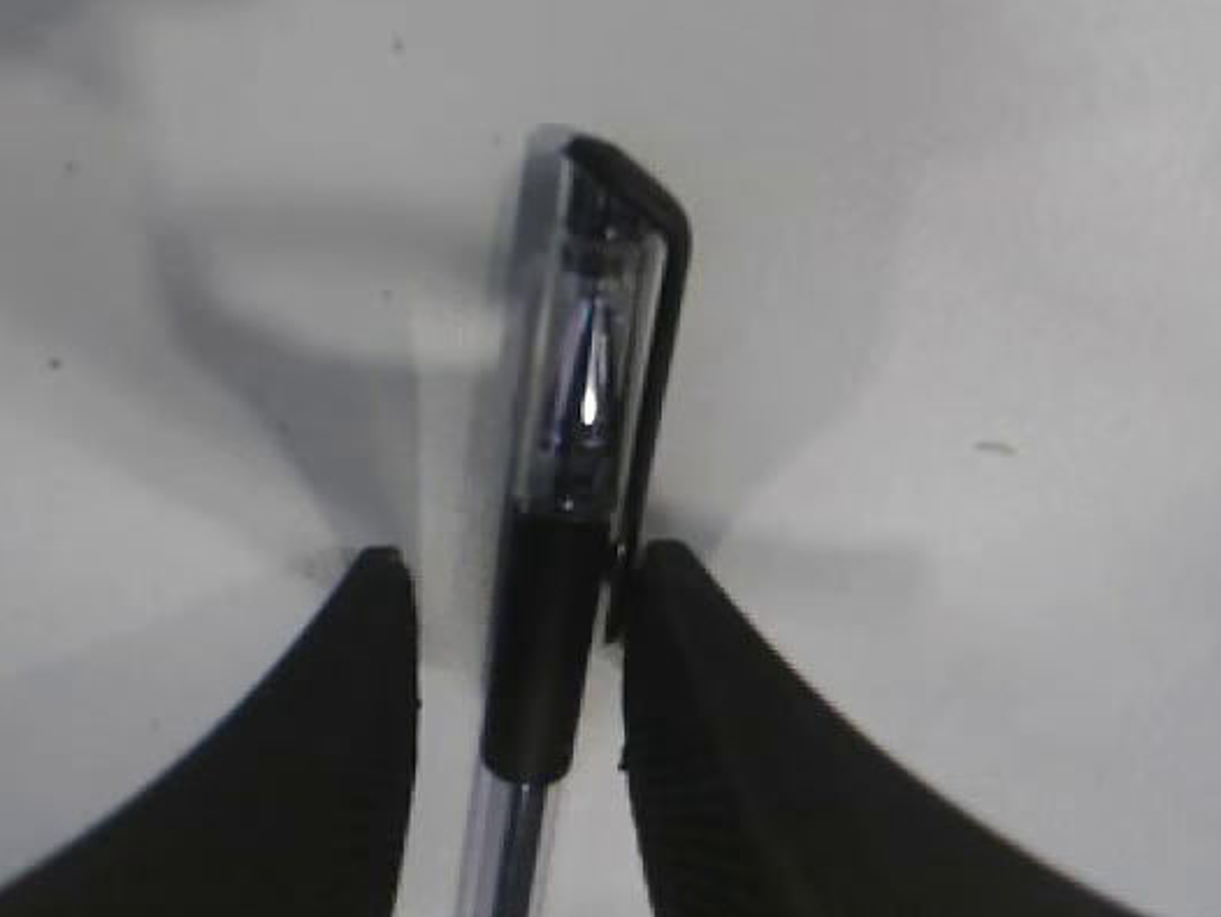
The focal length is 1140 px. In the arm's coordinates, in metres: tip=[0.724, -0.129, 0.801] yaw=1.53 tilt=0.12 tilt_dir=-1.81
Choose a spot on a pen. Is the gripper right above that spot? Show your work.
Pen: pixel (565, 595)
Where the gripper would land: (511, 576)
Gap right in the image ~ 0.006 m
Gap up in the image ~ 0.000 m
Image right, in the arm's axes = (cos(yaw), sin(yaw)) = (cos(1.53), sin(1.53)) = (0.041, 0.999)
Image up, in the arm's axes = (-sin(yaw), cos(yaw)) = (-0.999, 0.041)
Move = gap right * image right + gap up * image up = 0.006 * (0.041, 0.999) + 0.000 * (-0.999, 0.041) = (0.000, 0.006) m
Goal = tip + move = (0.724, -0.129) + (0.000, 0.006) = (0.724, -0.123) m
Length of the move = sqrt(0.000**2 + 0.006**2) = 0.006 m
Lined up (within 0.02 m)? 0.006 < 0.02, so yes
